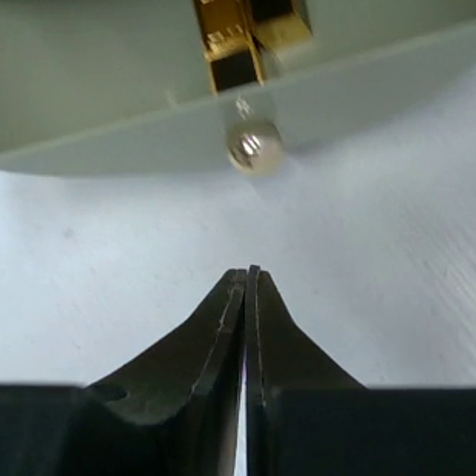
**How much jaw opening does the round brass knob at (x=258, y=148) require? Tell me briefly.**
The physical width of the round brass knob at (x=258, y=148) comes out to 0.022 m.

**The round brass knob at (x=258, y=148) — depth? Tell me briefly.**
The distance between the lens and the round brass knob at (x=258, y=148) is 0.241 m.

